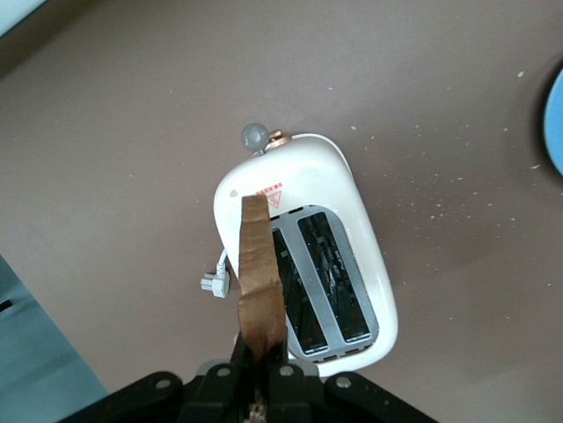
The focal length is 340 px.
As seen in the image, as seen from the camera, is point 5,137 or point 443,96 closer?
point 443,96

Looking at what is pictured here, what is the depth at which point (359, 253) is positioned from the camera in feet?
0.961

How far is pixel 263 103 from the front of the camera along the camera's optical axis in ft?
1.385

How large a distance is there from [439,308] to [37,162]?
23.45 inches

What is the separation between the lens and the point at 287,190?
0.283 metres

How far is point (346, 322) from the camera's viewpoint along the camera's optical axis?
318 millimetres

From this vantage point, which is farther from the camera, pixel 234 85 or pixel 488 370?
pixel 488 370

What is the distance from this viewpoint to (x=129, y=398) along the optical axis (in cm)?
10.1

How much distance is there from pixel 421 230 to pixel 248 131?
275 mm

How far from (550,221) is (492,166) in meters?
0.106

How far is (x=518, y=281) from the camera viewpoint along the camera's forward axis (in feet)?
1.487

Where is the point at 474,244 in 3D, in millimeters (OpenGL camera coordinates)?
(250, -39, -445)

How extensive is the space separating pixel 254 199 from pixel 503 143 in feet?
1.197

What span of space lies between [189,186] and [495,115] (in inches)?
15.39

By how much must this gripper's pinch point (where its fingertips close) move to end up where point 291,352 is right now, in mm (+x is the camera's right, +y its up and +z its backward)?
(17, -69, -161)

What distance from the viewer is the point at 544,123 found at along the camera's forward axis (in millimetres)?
384

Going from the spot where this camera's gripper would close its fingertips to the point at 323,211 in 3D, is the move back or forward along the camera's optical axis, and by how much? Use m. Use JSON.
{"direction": "forward", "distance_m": 0.125}

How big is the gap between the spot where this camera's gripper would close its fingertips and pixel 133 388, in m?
0.069

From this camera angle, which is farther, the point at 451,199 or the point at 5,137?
the point at 5,137

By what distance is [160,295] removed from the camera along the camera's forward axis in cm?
50.7

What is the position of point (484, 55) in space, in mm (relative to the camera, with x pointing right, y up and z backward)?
(228, 182, -386)

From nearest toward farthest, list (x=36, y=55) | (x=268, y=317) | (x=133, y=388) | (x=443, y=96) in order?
(x=133, y=388)
(x=268, y=317)
(x=443, y=96)
(x=36, y=55)

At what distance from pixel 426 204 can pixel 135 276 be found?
0.422 metres

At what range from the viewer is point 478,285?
460 mm

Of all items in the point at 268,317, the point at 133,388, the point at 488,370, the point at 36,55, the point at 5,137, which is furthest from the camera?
the point at 488,370

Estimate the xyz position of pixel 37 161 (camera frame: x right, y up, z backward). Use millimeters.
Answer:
(-343, 74, -469)

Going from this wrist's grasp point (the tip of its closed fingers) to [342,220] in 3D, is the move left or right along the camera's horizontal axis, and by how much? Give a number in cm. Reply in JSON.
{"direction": "right", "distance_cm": 5.9}
